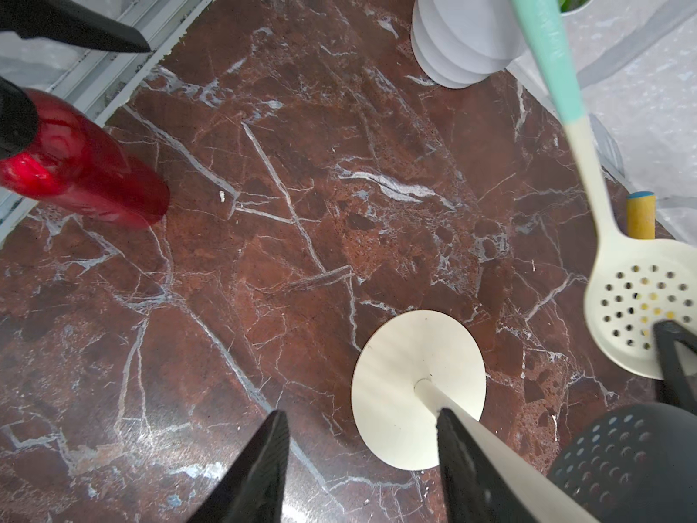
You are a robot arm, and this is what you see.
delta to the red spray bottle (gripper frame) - 0.139 metres to the left / 0.077 metres up / 0.066 metres forward
